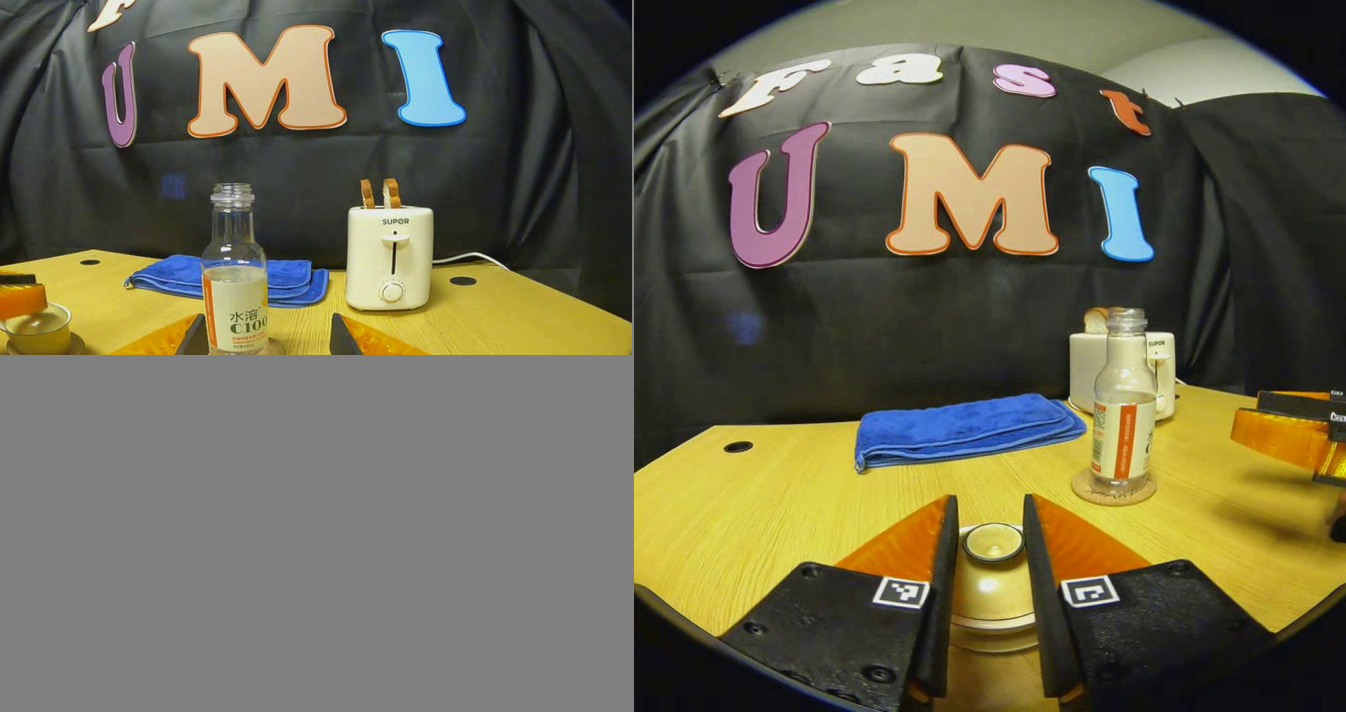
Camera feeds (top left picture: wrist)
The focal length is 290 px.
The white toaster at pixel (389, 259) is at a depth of 344 millimetres.
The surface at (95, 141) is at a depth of 642 millimetres.
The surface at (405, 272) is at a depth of 337 millimetres.
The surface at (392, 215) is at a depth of 351 millimetres.
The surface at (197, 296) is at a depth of 384 millimetres.
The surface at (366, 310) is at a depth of 354 millimetres.
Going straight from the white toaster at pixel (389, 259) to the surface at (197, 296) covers 311 millimetres.
